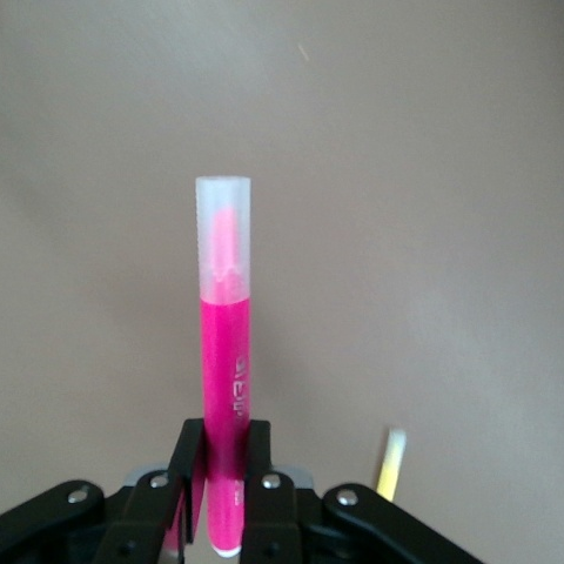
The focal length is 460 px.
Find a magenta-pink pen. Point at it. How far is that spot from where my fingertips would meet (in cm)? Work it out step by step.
Where the fingertips would meet: pixel (229, 449), depth ≈ 16.4 cm
Magenta-pink pen: pixel (223, 196), depth ≈ 12.6 cm
Forward = object depth − fingertip depth = 12.6 − 16.4 = -3.8 cm
Right of the fingertips ≈ 0.1 cm
Down from the fingertips ≈ -8.4 cm
Straight-line distance = √(forward² + right² + down²) = √((-3.8)² + 0.1² + (-8.4)²) = 9.2 cm
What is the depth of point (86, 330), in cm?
38.8
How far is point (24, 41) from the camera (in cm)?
33.2
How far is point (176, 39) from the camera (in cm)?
33.8
